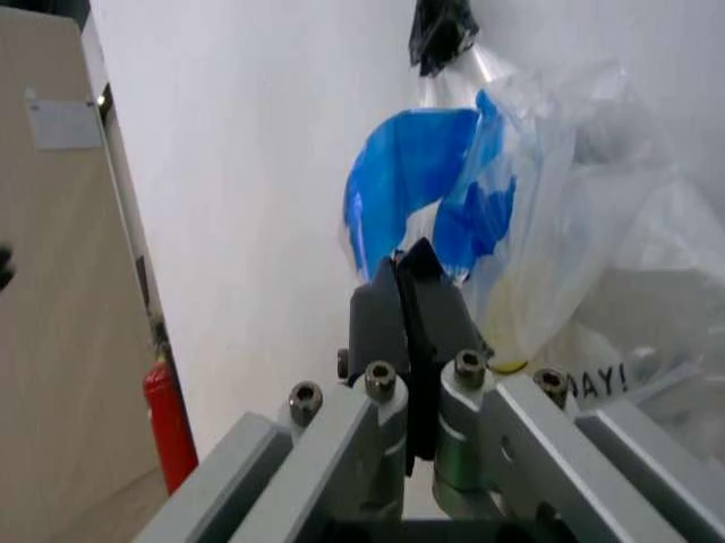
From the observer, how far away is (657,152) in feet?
0.931

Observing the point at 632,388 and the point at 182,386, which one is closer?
the point at 632,388

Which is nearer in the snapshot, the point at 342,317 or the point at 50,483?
the point at 342,317

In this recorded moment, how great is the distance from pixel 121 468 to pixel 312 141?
6.013 ft

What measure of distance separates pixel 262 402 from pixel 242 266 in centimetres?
18.8

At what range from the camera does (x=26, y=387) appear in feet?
5.118

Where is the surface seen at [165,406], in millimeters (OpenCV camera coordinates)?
(-461, 236, 877)

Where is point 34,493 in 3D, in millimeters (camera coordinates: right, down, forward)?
(-1364, 689, 1539)

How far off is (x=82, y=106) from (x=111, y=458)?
51.27 inches

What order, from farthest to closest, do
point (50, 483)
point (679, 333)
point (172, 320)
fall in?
point (50, 483) > point (172, 320) > point (679, 333)

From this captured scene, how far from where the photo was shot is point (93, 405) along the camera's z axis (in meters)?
1.705

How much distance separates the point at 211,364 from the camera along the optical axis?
757 mm

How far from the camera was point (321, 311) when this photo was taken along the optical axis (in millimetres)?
542

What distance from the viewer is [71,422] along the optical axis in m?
1.643

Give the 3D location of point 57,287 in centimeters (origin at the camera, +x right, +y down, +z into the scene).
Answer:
(-137.4, 4.3, 166.4)

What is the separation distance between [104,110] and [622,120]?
225.5 cm

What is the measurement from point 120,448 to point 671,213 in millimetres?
2125

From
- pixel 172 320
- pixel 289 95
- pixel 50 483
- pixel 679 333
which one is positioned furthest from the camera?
pixel 50 483

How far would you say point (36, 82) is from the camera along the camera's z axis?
1.712 metres

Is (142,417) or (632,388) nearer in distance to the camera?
(632,388)

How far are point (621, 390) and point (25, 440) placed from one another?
209.2 centimetres

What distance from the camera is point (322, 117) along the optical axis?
1.606 feet

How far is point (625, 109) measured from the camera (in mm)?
291
